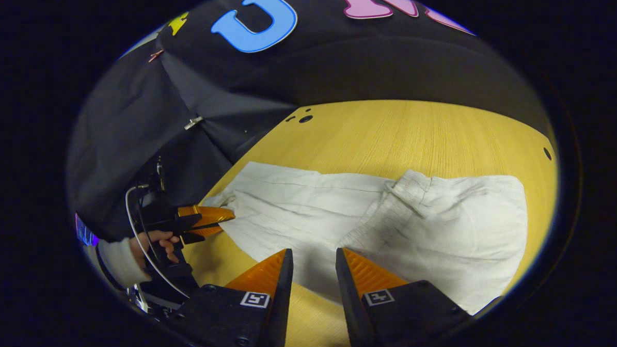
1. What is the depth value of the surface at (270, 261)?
114 millimetres
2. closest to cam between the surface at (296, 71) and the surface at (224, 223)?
The surface at (224, 223)
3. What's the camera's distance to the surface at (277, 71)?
416 millimetres
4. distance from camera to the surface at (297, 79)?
430 millimetres
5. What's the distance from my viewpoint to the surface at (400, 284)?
70 millimetres
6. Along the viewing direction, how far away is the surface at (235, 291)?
60 millimetres
